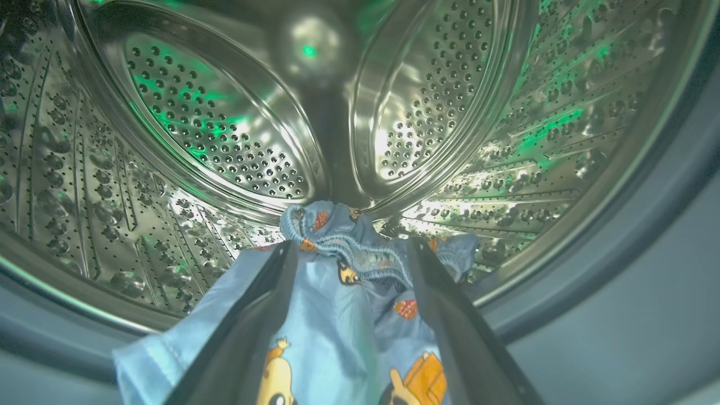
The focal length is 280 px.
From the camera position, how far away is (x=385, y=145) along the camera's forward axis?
1.376 ft

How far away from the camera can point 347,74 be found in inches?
13.52

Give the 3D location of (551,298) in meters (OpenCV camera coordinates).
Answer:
(0.108, 0.059, 0.152)

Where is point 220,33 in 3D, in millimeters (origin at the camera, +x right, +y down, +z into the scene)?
(-154, -180, 305)

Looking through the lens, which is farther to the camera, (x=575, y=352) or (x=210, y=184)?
(x=210, y=184)

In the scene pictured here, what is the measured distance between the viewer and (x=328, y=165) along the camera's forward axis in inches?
16.12

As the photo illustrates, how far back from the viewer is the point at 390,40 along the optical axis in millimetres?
335

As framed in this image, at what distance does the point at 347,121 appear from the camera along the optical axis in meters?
0.372

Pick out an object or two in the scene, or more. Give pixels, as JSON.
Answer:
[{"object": "light blue printed clothes", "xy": [337, 315]}]

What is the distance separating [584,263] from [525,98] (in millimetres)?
260

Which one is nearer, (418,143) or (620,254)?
(620,254)

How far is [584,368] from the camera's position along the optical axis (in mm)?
122

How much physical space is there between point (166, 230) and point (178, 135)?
0.140 m

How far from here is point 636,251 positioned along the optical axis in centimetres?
12.7

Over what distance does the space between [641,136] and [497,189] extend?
20.8cm

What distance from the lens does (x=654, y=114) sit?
0.428 ft

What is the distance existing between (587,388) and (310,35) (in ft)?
1.208

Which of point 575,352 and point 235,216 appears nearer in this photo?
point 575,352
